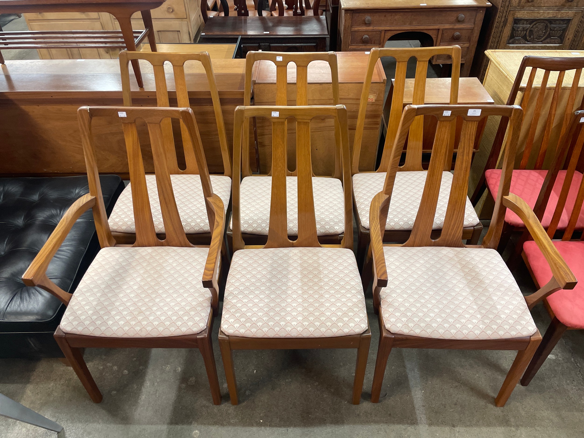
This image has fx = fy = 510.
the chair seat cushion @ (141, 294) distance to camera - 164 centimeters
